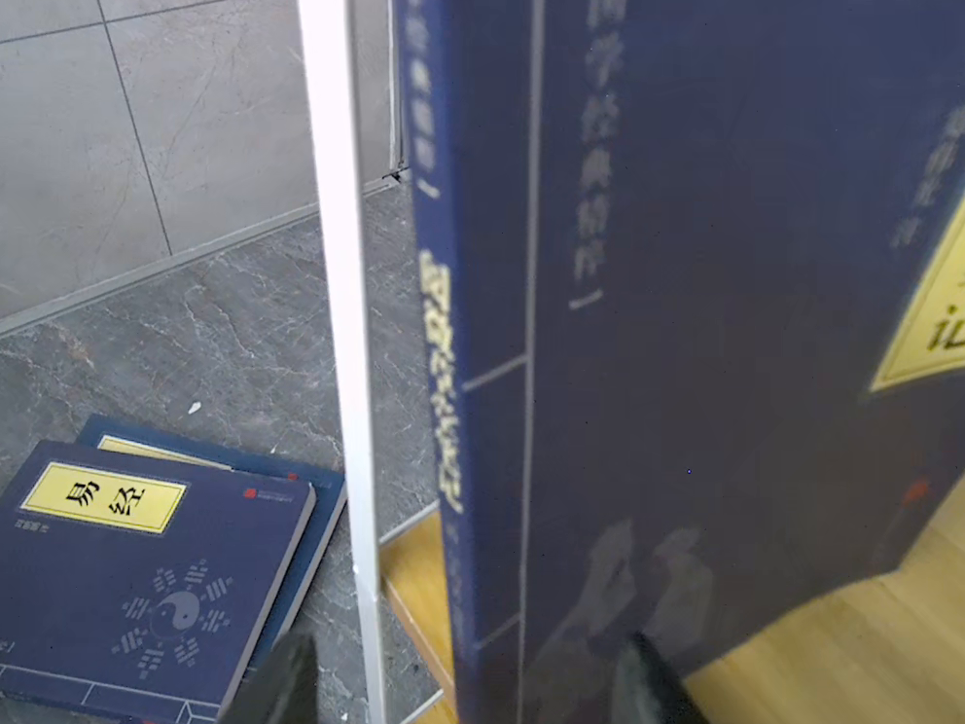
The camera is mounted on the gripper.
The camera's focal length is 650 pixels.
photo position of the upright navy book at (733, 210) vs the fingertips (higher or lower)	Higher
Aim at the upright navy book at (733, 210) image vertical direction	Up
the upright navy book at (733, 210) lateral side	Right
